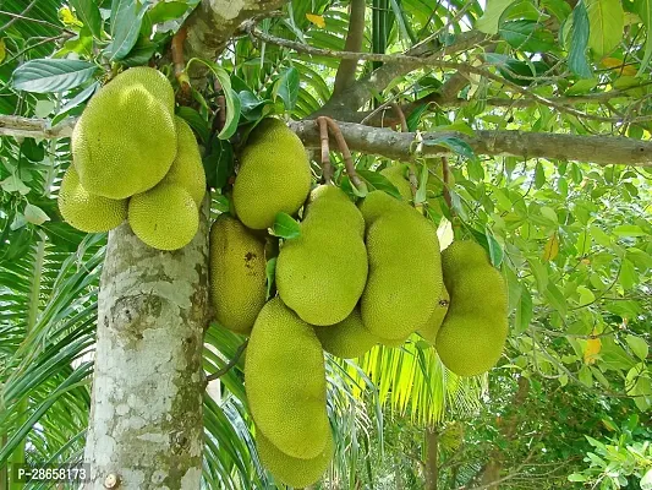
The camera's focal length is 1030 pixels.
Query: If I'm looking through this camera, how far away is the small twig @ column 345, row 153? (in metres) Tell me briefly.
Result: The small twig @ column 345, row 153 sits 2.35 m from the camera.
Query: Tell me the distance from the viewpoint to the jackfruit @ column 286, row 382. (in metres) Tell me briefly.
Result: Seen from the camera, the jackfruit @ column 286, row 382 lies at a depth of 2.13 m.
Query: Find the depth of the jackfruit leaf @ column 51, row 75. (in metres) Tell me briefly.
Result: In this image, the depth of the jackfruit leaf @ column 51, row 75 is roughly 2.08 m.
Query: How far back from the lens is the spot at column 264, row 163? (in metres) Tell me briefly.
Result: The depth of the spot at column 264, row 163 is 2.20 m.
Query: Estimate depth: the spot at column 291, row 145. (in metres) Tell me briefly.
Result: The spot at column 291, row 145 sits 2.25 m from the camera.
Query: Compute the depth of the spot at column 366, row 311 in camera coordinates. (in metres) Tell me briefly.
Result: Measured from the camera, the spot at column 366, row 311 is 2.20 m away.
